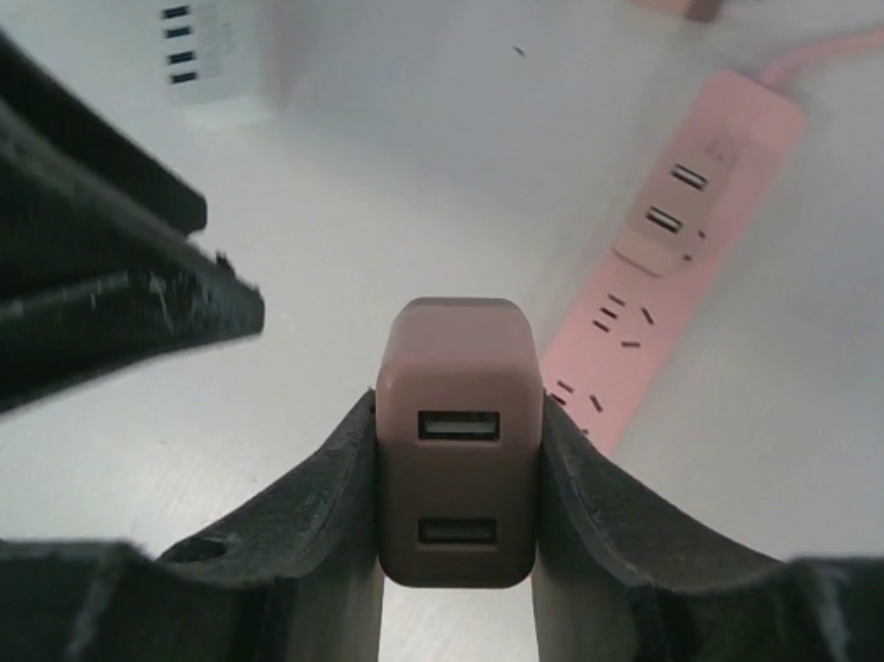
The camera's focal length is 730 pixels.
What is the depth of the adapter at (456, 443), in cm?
11.3
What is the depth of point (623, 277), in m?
0.30
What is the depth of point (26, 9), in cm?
36.7
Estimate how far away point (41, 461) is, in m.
0.35
